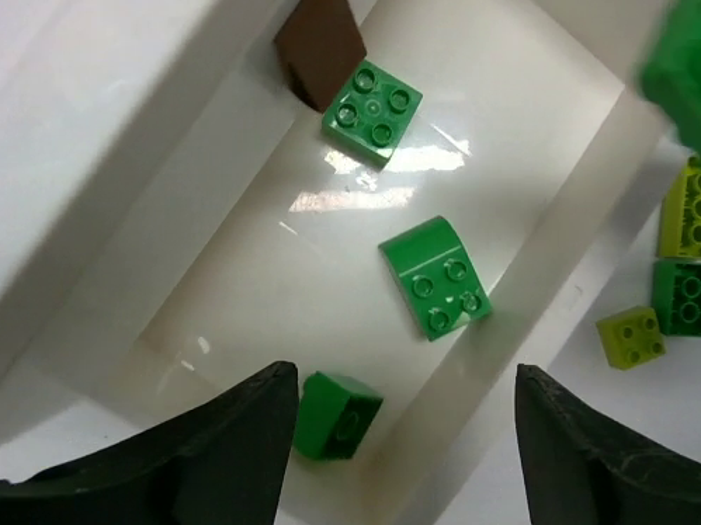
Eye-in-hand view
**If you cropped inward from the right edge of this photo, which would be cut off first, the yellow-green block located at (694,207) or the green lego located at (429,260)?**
The yellow-green block

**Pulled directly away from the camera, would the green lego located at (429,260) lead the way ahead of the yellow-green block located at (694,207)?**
No

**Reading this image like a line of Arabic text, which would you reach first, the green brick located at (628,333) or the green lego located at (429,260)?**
The green brick

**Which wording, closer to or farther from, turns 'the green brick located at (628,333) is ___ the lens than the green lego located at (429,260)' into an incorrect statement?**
Closer to

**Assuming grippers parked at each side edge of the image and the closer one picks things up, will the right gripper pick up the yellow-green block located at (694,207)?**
Yes

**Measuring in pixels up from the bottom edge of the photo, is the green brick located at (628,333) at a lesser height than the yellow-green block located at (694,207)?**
Yes

